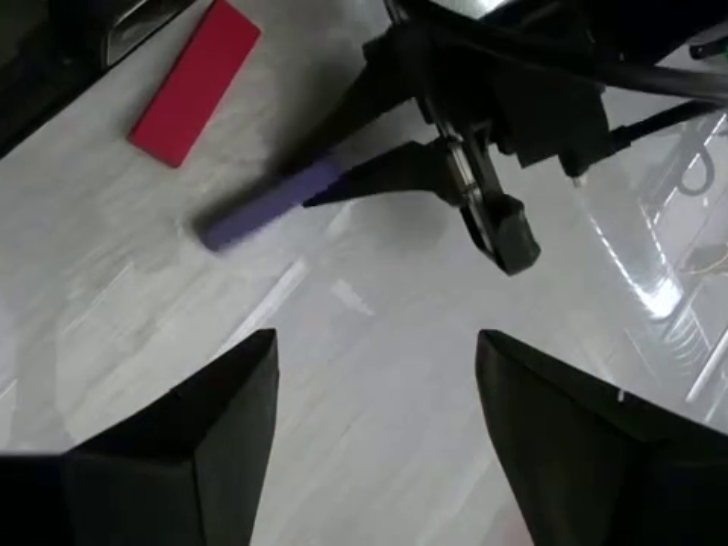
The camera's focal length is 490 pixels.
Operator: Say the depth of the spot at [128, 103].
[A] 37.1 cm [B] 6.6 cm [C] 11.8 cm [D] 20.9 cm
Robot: [D]
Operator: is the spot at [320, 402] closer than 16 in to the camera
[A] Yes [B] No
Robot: [A]
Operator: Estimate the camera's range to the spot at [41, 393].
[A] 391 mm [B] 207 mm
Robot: [B]
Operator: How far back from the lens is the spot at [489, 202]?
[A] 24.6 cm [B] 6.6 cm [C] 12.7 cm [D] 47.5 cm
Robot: [A]
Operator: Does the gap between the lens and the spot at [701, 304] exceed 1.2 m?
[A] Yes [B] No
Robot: [B]
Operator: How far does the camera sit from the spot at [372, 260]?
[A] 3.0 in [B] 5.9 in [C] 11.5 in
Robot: [C]
